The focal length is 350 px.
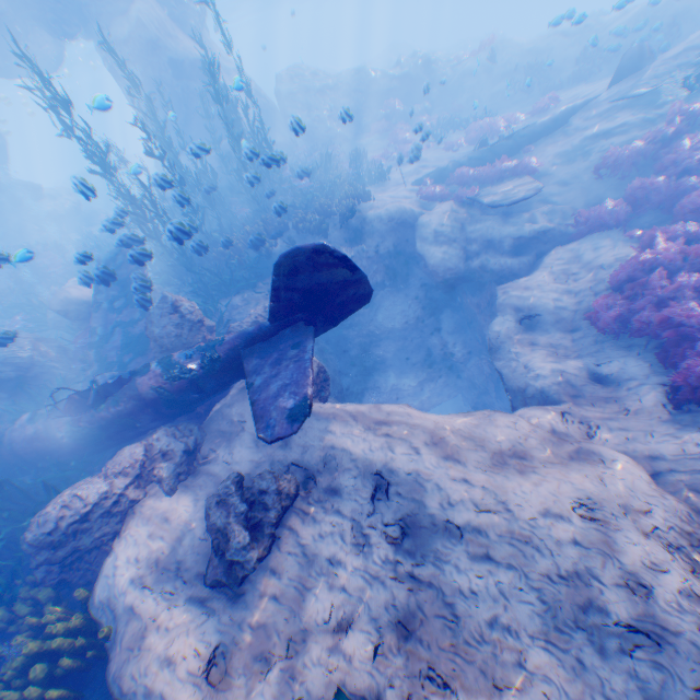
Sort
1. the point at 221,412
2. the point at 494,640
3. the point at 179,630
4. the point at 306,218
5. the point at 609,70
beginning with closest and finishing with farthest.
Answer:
the point at 494,640, the point at 179,630, the point at 221,412, the point at 306,218, the point at 609,70

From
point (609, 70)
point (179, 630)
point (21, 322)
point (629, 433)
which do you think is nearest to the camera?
point (179, 630)

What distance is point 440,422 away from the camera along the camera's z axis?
625 cm

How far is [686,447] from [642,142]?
37.1 ft

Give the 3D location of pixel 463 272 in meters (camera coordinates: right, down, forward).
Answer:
(4.13, -2.81, 12.77)

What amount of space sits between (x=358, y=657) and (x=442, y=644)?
3.51ft

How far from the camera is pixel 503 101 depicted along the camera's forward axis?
910 inches

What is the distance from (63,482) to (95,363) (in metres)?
3.92

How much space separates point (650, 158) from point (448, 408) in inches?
504

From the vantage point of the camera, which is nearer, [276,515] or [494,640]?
[494,640]

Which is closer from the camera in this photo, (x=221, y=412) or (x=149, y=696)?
(x=149, y=696)

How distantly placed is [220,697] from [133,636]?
149 centimetres

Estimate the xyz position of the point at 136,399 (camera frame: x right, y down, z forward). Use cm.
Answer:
(-454, 106, 743)

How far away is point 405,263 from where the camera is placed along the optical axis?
15.0 meters

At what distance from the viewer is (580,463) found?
5164 millimetres

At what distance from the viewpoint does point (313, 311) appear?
22.2ft

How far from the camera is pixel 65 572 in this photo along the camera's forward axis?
617 cm

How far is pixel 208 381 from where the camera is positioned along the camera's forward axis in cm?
736

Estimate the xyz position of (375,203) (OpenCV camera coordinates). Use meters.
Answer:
(1.14, -6.47, 15.50)

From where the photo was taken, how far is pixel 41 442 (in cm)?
805

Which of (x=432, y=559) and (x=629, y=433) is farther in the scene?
(x=629, y=433)

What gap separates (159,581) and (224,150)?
75.2 feet

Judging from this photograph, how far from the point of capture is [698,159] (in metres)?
9.99
